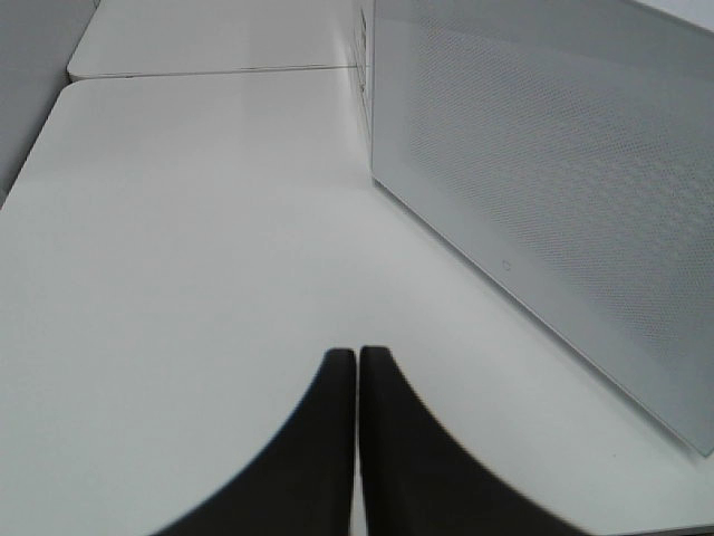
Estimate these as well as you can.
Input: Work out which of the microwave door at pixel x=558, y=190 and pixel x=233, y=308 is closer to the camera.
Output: the microwave door at pixel x=558, y=190
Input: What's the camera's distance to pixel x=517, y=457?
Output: 14.3 inches
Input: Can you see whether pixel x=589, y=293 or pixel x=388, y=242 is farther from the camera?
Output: pixel x=388, y=242
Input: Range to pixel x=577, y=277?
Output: 14.7 inches
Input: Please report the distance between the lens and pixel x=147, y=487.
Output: 13.8 inches
